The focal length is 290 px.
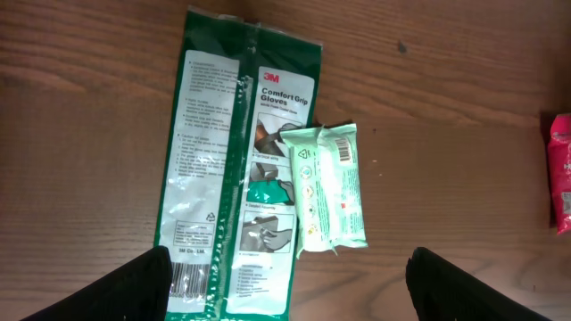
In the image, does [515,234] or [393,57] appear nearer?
[393,57]

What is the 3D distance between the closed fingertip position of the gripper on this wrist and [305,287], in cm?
23.7

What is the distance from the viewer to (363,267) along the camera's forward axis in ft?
1.074

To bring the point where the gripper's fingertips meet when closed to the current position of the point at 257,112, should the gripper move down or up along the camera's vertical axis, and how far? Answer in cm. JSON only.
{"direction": "up", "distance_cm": 8.0}

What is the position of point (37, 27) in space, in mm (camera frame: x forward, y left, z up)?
(241, 210, 112)

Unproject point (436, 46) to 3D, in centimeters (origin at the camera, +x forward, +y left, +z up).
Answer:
(35.4, -18.4, 14.1)

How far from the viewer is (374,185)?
330 mm

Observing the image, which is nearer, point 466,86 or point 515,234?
point 466,86

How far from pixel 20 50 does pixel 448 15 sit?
1.472 feet

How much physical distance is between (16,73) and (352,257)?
1.174ft

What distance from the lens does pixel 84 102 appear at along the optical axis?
0.822 feet

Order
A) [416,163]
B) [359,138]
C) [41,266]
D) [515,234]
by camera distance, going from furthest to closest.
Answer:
[515,234] → [416,163] → [359,138] → [41,266]

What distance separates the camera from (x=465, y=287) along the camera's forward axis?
0.067m

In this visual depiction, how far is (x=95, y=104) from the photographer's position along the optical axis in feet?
0.829

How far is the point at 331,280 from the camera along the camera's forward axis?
0.316 metres

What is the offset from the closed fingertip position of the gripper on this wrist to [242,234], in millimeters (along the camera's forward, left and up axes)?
(180, 42, -37)

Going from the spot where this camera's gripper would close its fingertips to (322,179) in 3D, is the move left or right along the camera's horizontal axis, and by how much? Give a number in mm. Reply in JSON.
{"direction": "right", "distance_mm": 35}

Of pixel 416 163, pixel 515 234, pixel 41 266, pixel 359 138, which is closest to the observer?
pixel 41 266

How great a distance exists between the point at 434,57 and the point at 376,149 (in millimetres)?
140

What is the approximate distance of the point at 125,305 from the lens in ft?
0.242

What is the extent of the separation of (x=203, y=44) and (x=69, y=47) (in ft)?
0.371

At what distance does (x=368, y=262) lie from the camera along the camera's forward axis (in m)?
0.329

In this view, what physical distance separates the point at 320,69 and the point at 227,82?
0.100 meters

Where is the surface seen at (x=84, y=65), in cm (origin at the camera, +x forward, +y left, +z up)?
(25.0, 17.8, 8.3)

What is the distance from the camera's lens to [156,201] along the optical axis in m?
0.267

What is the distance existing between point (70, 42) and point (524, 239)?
1.893 feet

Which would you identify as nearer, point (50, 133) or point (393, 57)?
point (50, 133)
